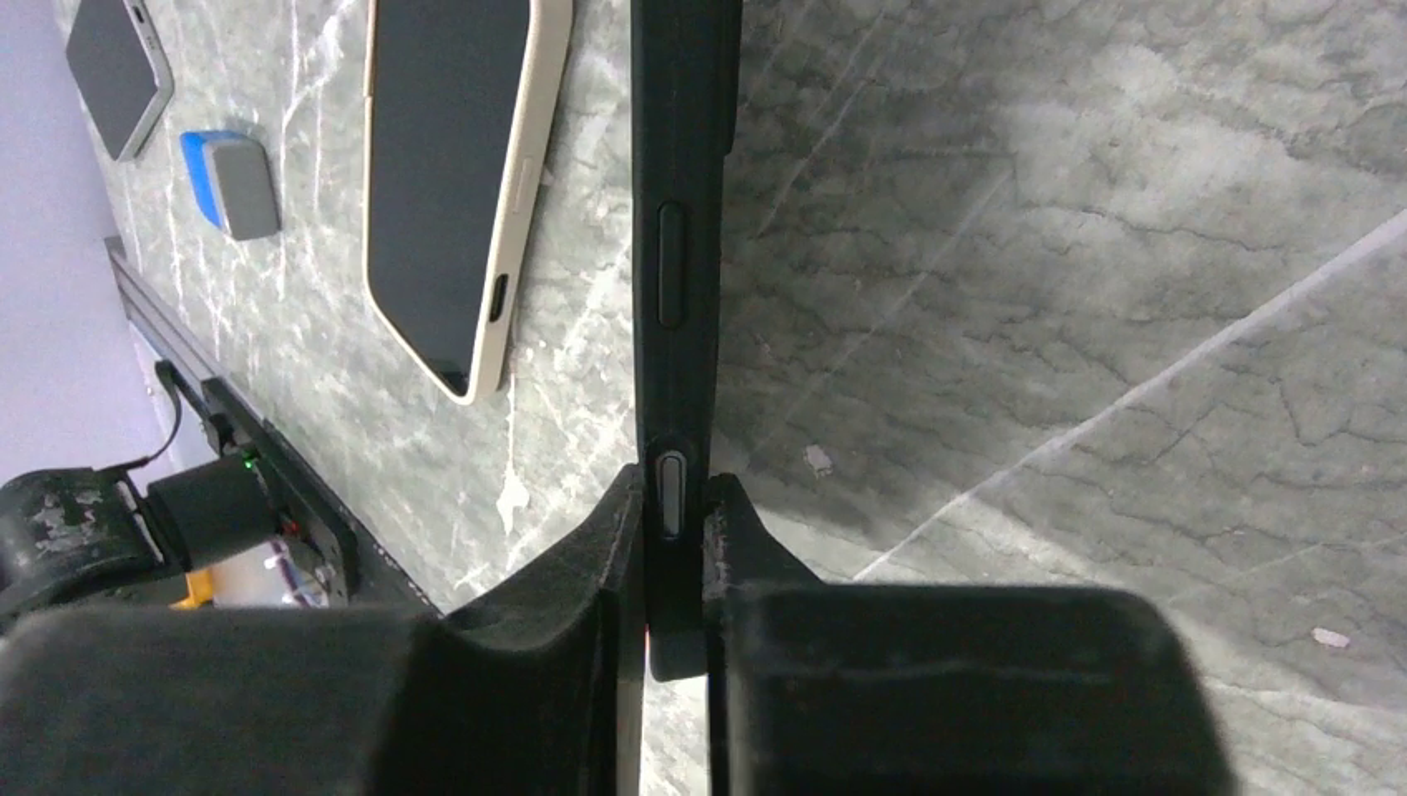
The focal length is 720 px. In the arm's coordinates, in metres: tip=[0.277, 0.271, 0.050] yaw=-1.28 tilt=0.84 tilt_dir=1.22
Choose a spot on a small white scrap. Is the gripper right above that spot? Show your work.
Small white scrap: at (1326, 637)
Where the gripper would land: (796, 425)
Gap right in the image ≈ 0.105 m
Gap up in the image ≈ -0.006 m
Image right, in the arm's axes = (cos(yaw), sin(yaw)) = (cos(-1.28), sin(-1.28)) = (0.287, -0.958)
Image up, in the arm's axes = (-sin(yaw), cos(yaw)) = (0.958, 0.287)
Move = gap right × image right + gap up × image up = 0.105 × (0.287, -0.958) + (-0.006) × (0.958, 0.287) = (0.024, -0.102) m
Goal = tip + move = (0.277, 0.271) + (0.024, -0.102) = (0.301, 0.169) m
Length of the move = √(0.024² + (-0.102)²) = 0.105 m
Lined up (within 0.02 m)? 0.105 ≥ 0.02, so no
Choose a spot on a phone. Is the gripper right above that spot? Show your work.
Phone: at (467, 58)
Where the gripper would land: (796, 425)
Gap right in the image ≈ -0.100 m
Gap up in the image ≈ 0.083 m
Image right, in the arm's axes = (cos(yaw), sin(yaw)) = (cos(-1.28), sin(-1.28)) = (0.287, -0.958)
Image up, in the arm's axes = (-sin(yaw), cos(yaw)) = (0.958, 0.287)
Move = gap right × image right + gap up × image up = -0.100 × (0.287, -0.958) + 0.083 × (0.958, 0.287) = (0.051, 0.120) m
Goal = tip + move = (0.277, 0.271) + (0.051, 0.120) = (0.328, 0.391) m
Length of the move = √(0.051² + 0.120²) = 0.130 m
Lined up (within 0.02 m)? 0.130 ≥ 0.02, so no
